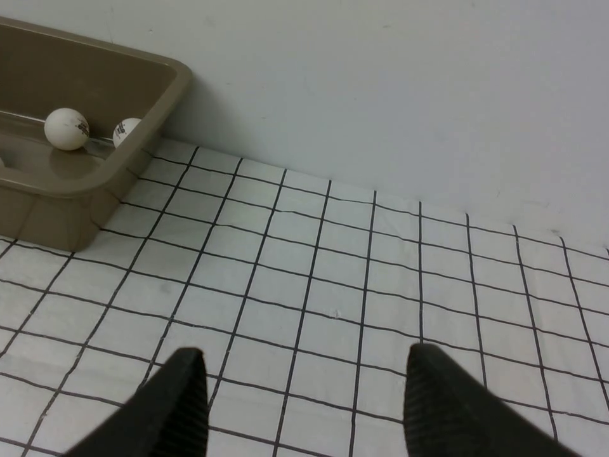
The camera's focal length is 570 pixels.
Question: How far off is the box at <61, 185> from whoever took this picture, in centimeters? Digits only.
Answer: 38.5

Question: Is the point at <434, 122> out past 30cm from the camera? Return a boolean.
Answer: true

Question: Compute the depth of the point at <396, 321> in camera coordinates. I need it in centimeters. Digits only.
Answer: 46.5

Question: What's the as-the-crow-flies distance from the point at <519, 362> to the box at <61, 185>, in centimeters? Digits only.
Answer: 36.6

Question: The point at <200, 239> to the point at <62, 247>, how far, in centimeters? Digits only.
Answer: 11.1

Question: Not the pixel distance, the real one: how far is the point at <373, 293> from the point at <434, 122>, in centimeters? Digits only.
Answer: 17.5

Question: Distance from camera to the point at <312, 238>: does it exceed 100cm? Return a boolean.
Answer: false

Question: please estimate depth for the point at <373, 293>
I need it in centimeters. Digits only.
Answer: 48.5

